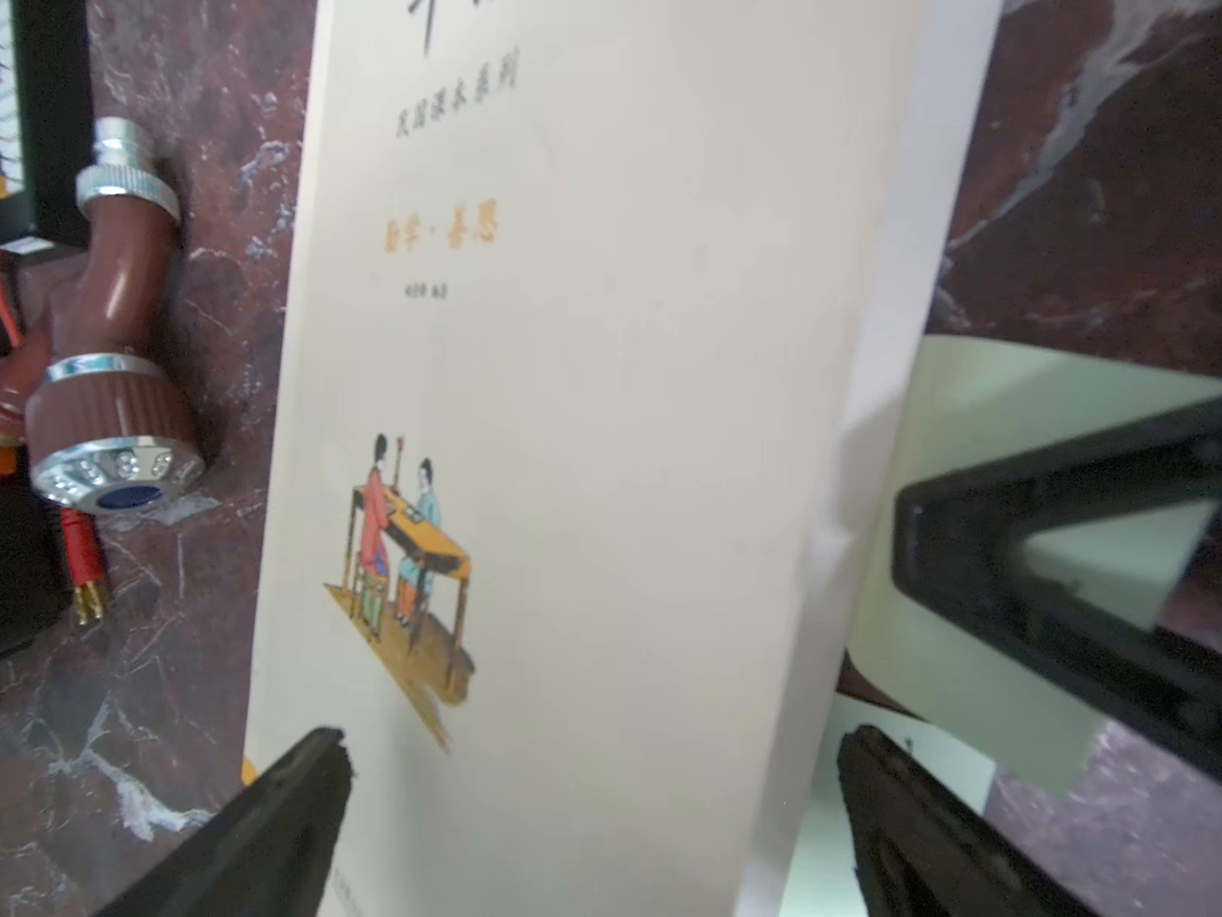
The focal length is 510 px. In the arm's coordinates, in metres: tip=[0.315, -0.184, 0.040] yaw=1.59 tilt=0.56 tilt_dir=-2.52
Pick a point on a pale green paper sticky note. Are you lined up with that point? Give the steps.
Pale green paper sticky note: pixel (998, 399)
Going straight down, the gripper lands at: (633, 679)
Error right in the picture ≈ 0.061 m
Error up in the picture ≈ 0.059 m
Picture right, in the arm's axes = (cos(yaw), sin(yaw)) = (cos(1.59), sin(1.59)) = (-0.019, 1.000)
Picture up, in the arm's axes = (-sin(yaw), cos(yaw)) = (-1.000, -0.019)
Move = error right × picture right + error up × picture up = 0.061 × (-0.019, 1.000) + 0.059 × (-1.000, -0.019) = (-0.060, 0.060) m
New position = tip + move = (0.315, -0.184) + (-0.060, 0.060) = (0.255, -0.124) m
Distance to move = √((-0.060)² + 0.060²) = 0.085 m
Lined up (within 0.02 m)? 0.085 ≥ 0.02, so no
